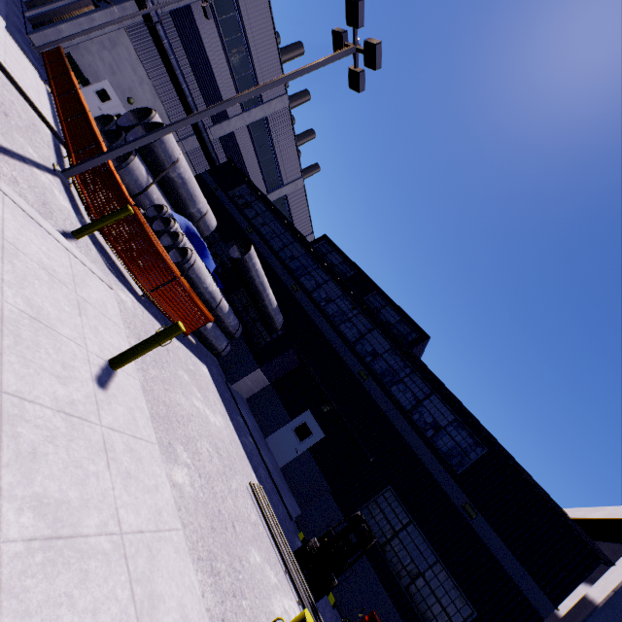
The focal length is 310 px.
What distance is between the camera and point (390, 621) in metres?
9.45

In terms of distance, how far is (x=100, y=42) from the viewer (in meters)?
19.2

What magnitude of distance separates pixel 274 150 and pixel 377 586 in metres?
32.0

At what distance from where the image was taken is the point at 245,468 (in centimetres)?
916

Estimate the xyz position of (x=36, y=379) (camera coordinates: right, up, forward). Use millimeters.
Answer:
(-2835, -707, 3211)

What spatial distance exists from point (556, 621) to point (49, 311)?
1749 cm

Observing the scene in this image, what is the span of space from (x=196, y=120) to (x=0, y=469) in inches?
386

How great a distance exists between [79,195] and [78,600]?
9574 mm

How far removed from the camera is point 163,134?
9.05 metres

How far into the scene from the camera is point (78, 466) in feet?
10.1

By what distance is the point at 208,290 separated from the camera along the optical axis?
41.3 feet

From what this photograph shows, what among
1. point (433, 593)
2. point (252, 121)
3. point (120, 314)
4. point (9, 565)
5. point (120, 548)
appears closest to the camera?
point (9, 565)

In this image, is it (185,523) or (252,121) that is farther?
(252,121)

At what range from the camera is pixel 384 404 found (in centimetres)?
1298

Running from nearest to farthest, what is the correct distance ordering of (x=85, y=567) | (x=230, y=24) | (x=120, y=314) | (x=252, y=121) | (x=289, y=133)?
(x=85, y=567) → (x=120, y=314) → (x=230, y=24) → (x=252, y=121) → (x=289, y=133)

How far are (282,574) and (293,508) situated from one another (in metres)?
5.00

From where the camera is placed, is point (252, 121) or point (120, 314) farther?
point (252, 121)

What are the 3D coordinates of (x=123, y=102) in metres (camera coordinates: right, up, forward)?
(-13.07, 14.57, 21.73)

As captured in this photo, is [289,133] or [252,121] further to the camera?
[289,133]

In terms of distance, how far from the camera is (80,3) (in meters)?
22.1

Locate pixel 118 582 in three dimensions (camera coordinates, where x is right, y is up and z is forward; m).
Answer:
(-1.71, -2.40, 2.75)

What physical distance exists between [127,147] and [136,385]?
7.22 meters

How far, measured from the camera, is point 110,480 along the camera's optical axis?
3383mm
